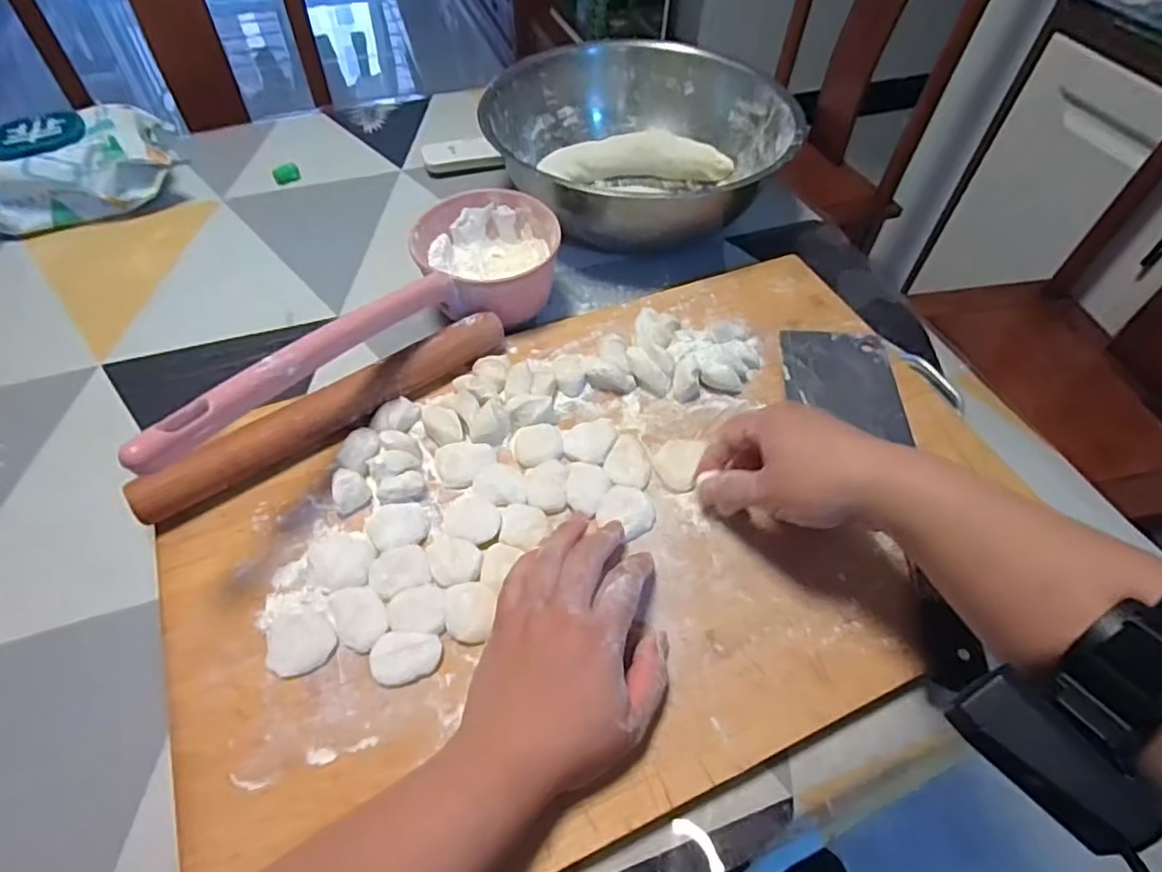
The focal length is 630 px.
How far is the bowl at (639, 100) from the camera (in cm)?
65.6
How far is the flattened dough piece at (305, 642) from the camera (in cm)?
36.2
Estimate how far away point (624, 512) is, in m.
0.415
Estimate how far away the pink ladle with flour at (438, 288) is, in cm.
43.1
